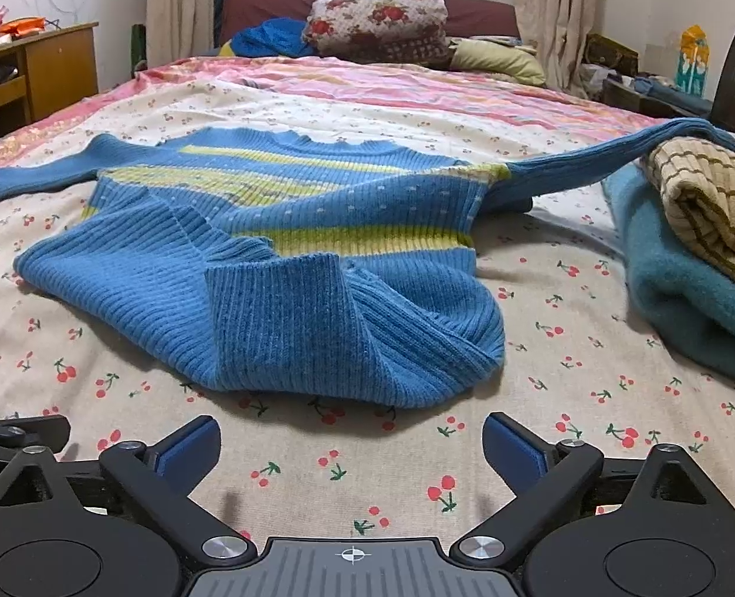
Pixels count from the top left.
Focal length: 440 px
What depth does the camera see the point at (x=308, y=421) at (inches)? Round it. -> Roughly 8 in from the viewpoint.
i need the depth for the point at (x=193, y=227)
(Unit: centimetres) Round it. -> The point at (x=193, y=227) sits about 30 cm away.
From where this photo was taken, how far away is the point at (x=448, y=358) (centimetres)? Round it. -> Approximately 21 cm.
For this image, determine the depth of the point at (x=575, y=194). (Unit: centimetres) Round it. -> I'd estimate 46 cm.
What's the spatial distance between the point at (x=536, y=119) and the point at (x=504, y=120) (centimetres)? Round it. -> Roughly 9 cm.
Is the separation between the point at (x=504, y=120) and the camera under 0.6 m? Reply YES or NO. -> NO
